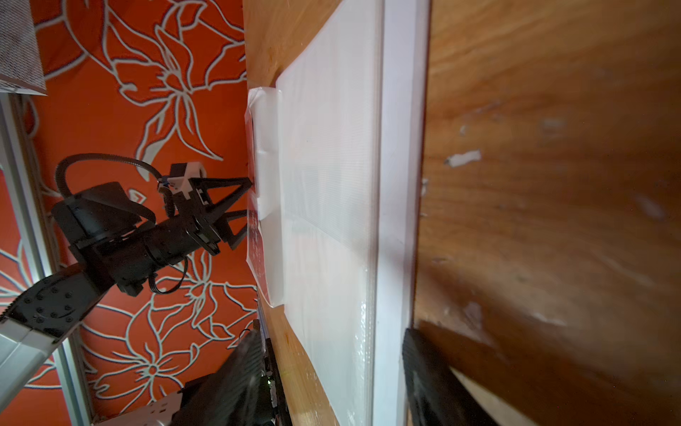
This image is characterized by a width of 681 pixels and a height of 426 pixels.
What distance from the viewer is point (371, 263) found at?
11.9cm

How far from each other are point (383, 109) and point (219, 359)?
0.838 metres

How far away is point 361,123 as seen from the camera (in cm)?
11.3

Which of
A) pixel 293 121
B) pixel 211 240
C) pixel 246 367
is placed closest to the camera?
pixel 246 367

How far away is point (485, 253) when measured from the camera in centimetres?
6.7

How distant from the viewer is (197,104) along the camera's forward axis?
562mm

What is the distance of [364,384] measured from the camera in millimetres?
137

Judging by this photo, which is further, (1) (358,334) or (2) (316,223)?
(2) (316,223)

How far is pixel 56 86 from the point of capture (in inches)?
18.33

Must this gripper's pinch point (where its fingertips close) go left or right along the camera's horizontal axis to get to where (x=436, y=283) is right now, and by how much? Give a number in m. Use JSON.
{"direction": "right", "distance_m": 0.035}

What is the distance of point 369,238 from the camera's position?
0.119 m

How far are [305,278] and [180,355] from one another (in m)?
0.671

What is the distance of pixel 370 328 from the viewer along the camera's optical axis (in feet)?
0.413

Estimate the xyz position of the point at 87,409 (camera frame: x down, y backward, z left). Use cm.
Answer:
(44.7, -56.8, 59.0)

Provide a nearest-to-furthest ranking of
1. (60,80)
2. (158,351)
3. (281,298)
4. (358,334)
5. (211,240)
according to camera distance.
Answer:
1. (358,334)
2. (281,298)
3. (211,240)
4. (60,80)
5. (158,351)

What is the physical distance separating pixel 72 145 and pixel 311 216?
24.29 inches

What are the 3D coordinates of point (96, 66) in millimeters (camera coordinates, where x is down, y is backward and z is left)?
(-269, -483, 483)

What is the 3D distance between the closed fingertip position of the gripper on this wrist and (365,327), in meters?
0.040

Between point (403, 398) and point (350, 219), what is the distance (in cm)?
8.0

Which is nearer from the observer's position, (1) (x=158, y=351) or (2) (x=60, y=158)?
(2) (x=60, y=158)

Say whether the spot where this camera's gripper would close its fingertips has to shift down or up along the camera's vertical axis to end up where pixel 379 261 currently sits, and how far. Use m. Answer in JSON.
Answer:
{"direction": "up", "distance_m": 0.027}

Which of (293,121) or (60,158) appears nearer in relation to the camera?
(293,121)

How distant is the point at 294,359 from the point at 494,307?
0.293m

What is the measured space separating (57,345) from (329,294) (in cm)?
36.7

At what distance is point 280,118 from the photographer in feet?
0.850

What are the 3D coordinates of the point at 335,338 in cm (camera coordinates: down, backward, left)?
(8.5, -16.7, -0.1)

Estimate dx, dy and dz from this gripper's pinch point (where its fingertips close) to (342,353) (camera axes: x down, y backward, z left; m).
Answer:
(0.038, -0.063, -0.005)
